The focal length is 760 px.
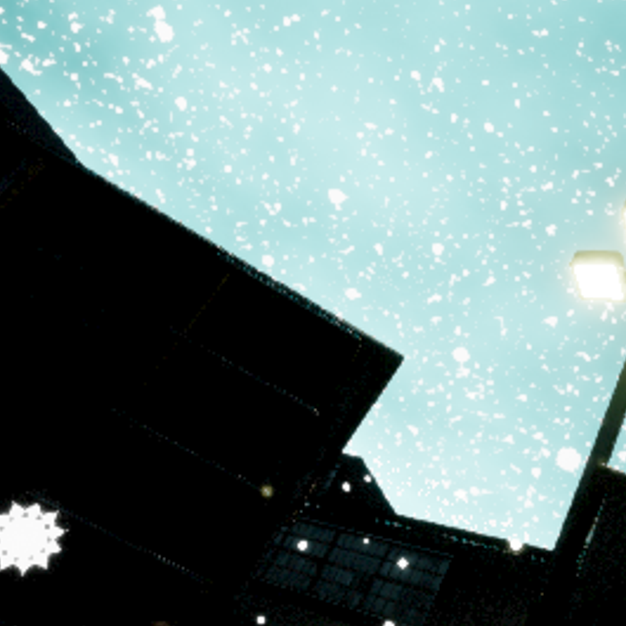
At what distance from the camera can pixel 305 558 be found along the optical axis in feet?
48.6

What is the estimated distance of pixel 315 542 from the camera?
1500 cm

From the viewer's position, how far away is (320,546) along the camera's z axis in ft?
48.7

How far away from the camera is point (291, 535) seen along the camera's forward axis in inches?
608
